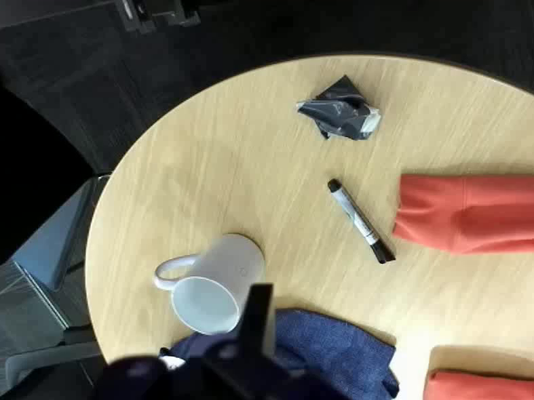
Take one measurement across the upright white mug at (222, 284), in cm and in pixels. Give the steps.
Real span ≈ 14.2 cm
Edges: (172, 308), (265, 266)
Apparent span = √((265 - 172)² + (308 - 266)²) = 102 px
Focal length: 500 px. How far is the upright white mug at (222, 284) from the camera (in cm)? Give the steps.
Depth = focal length × real span / apparent span = 500 × 14.2 / 102 = 69.6 cm
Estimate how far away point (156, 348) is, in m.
0.839
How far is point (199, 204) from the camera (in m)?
0.683
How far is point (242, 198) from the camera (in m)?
0.667
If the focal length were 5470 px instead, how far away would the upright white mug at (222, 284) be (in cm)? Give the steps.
Depth = focal length × real span / apparent span = 5470 × 14.2 / 102 = 761.5 cm
